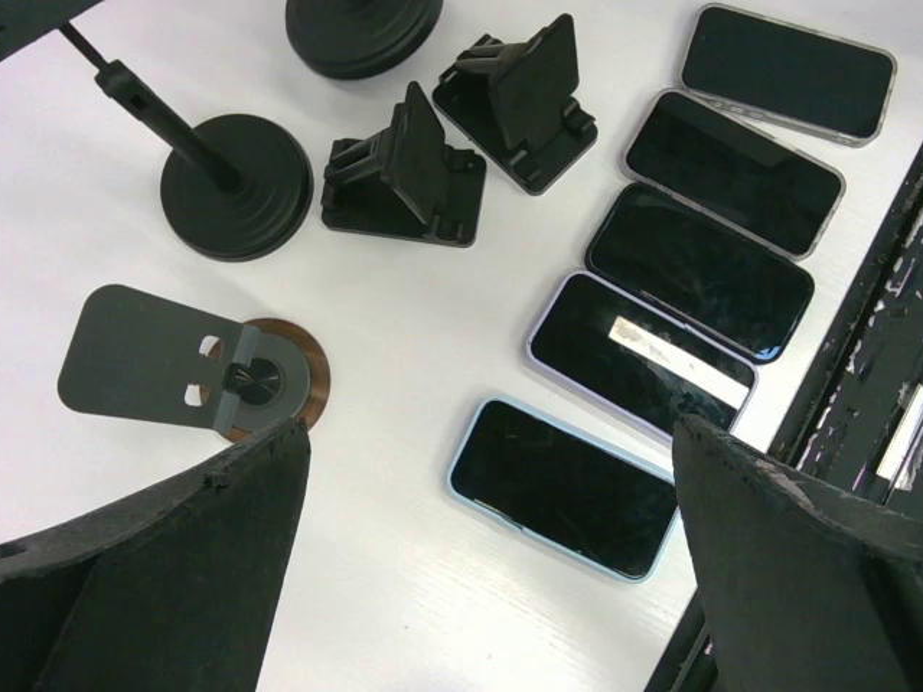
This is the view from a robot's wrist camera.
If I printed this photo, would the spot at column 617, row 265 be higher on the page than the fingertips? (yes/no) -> Yes
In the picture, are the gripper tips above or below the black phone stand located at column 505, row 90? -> Below
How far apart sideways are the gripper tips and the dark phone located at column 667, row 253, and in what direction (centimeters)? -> right: 12.4
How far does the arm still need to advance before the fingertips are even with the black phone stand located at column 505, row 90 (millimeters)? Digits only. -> 276
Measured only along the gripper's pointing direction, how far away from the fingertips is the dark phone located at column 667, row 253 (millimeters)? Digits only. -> 248
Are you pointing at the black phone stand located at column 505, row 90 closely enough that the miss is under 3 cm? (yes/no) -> No
